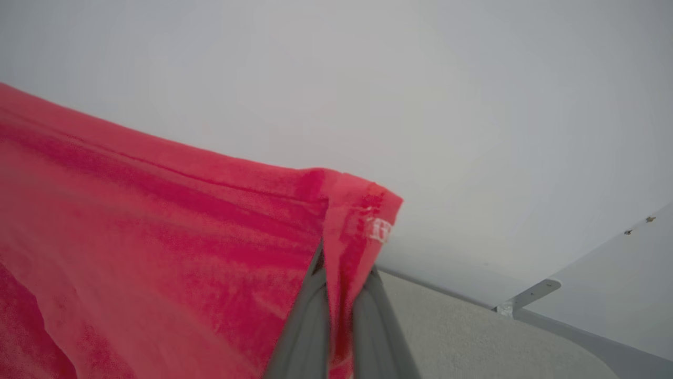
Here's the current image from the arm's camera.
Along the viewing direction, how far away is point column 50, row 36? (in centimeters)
36.9 centimeters or so.
